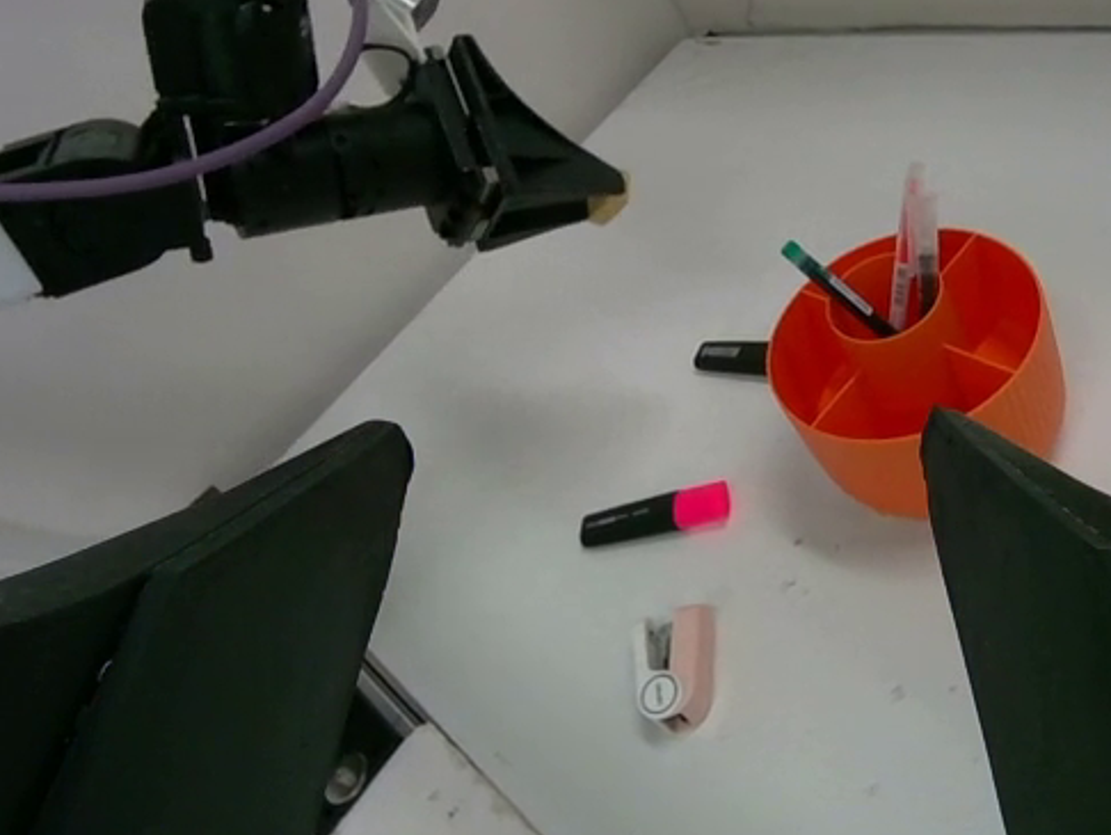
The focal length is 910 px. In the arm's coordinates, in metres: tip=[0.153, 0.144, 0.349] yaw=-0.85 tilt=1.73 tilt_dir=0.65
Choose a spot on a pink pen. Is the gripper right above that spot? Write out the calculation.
Pink pen: at (913, 241)
Spot straight below the gripper: below the picture
Gap right in the picture ≈ 0.038 m
Gap up in the picture ≈ 0.266 m
Picture right, in the arm's axes = (cos(yaw), sin(yaw)) = (cos(-0.85), sin(-0.85)) = (0.660, -0.751)
Picture up, in the arm's axes = (-sin(yaw), cos(yaw)) = (0.751, 0.660)
Move = gap right × picture right + gap up × picture up = 0.038 × (0.660, -0.751) + 0.266 × (0.751, 0.660) = (0.225, 0.147) m
Goal = tip + move = (0.153, 0.144) + (0.225, 0.147) = (0.378, 0.291) m
Distance to move = √(0.225² + 0.147²) = 0.269 m
Lined up (within 0.02 m)? 0.269 ≥ 0.02, so no
